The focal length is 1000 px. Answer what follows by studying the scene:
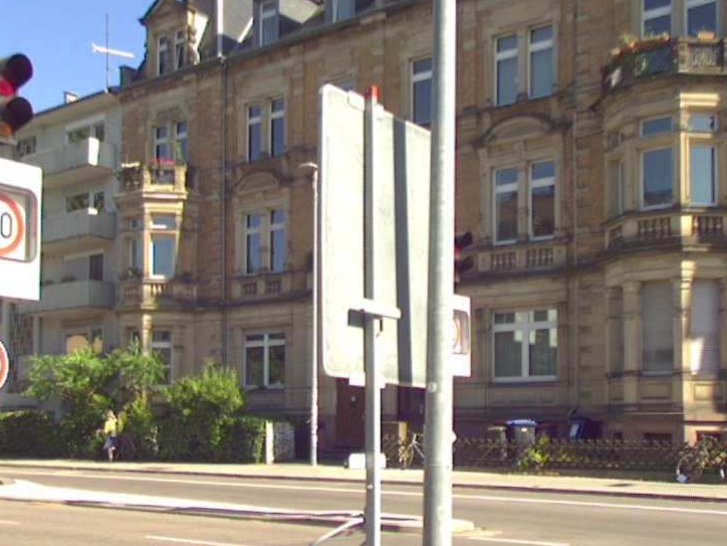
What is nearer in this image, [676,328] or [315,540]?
[315,540]

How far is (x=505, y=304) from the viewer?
97.4 feet

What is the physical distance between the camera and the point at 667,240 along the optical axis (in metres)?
25.2

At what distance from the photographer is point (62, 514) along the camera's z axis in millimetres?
17892

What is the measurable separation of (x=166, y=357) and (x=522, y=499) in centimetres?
2257

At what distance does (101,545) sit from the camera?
40.8 ft

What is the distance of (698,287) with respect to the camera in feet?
82.9

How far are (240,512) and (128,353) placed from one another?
19.4 meters

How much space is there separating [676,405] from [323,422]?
1219cm

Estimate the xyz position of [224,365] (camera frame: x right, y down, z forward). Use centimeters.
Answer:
(-507, 322, 3581)

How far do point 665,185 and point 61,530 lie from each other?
18.7 metres

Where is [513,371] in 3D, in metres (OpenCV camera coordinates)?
(4.35, 2.85, 29.95)

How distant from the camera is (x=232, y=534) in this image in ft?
47.7

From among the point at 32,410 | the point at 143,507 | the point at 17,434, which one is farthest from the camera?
the point at 32,410

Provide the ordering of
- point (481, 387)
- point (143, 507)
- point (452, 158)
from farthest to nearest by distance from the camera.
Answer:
point (481, 387)
point (143, 507)
point (452, 158)

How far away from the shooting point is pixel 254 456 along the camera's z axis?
30.2 metres

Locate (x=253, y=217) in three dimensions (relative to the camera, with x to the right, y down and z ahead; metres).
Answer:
(-4.04, -1.94, 36.56)

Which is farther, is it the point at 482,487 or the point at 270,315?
the point at 270,315

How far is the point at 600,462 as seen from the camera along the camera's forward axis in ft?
83.5

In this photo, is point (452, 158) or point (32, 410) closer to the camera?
point (452, 158)

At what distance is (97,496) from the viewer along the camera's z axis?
22065 mm

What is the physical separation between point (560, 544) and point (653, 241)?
13131 mm

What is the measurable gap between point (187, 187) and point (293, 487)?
15.7m
